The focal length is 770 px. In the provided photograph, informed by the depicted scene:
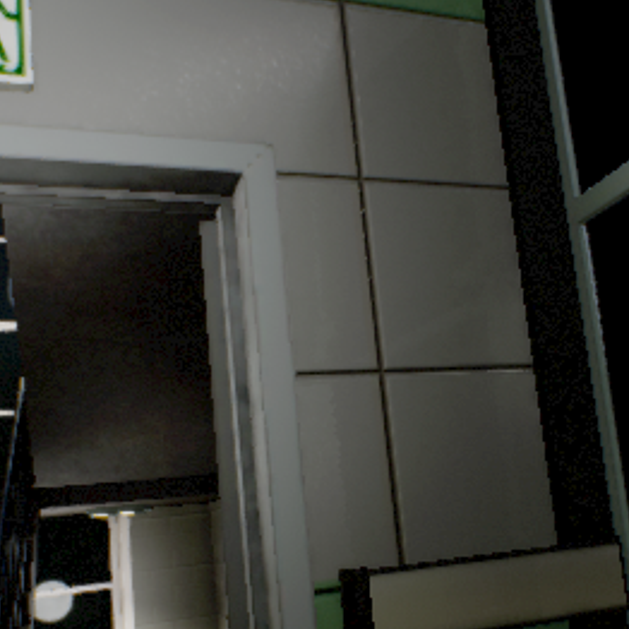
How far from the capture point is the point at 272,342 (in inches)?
70.1

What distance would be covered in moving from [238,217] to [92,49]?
493 millimetres

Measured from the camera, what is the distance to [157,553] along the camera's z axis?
7419 mm

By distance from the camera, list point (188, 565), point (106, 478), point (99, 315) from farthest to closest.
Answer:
point (188, 565)
point (106, 478)
point (99, 315)

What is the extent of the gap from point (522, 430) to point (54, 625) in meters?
6.59

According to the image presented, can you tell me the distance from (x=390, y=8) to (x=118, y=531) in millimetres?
6404

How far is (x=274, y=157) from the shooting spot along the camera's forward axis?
192 cm

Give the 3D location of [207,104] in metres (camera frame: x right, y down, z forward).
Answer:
(-0.25, -0.49, 1.94)

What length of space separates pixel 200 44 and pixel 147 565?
20.9 feet

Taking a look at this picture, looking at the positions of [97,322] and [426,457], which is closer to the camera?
[426,457]

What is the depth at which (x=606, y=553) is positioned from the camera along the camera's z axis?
1833mm

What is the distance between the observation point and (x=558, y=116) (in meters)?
2.17

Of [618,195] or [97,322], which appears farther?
[97,322]

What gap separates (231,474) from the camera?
193 cm

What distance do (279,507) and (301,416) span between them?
220 mm

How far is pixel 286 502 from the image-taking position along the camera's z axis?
168 centimetres

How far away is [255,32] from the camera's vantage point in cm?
203

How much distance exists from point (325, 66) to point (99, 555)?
21.4 feet

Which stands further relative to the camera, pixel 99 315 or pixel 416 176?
pixel 99 315

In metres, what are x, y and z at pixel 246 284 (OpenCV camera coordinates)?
(-0.16, -0.06, 1.88)

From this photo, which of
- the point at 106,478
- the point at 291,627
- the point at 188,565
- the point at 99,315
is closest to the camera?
the point at 291,627

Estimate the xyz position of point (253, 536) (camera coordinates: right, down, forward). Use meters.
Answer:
(-0.14, 0.53, 1.77)

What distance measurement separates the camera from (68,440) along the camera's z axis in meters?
5.30
